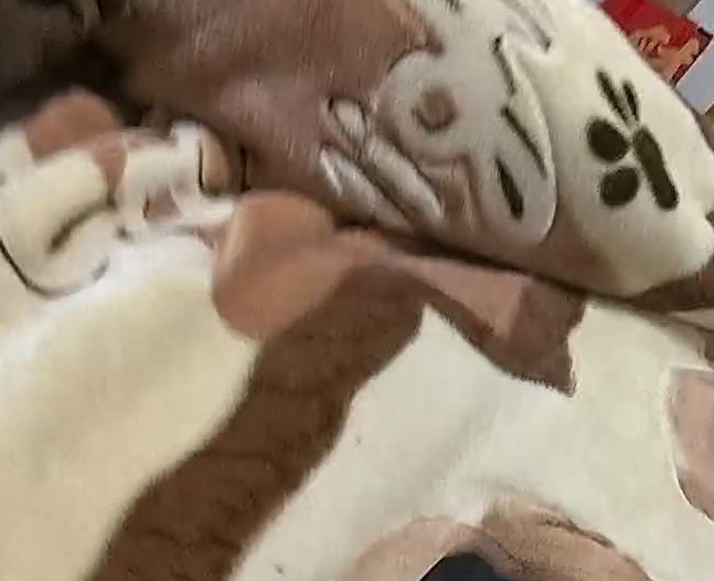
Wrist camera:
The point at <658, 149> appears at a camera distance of 574 millimetres.
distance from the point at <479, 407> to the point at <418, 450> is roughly 65 millimetres
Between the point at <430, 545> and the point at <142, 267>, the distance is 218 millimetres.
